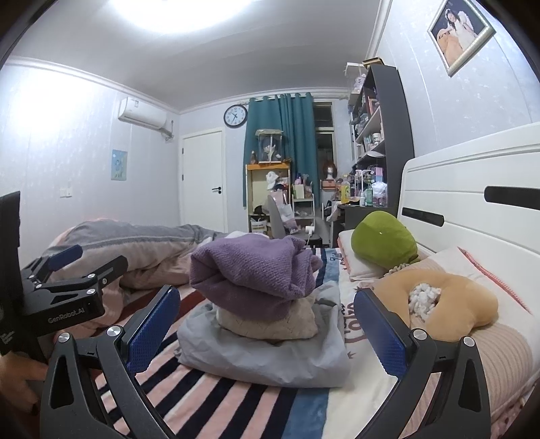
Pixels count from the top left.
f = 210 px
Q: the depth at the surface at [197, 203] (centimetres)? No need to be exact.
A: 348 centimeters
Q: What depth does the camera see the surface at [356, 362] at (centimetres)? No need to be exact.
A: 37 centimeters
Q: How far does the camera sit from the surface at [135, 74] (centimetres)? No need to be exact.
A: 177 centimeters
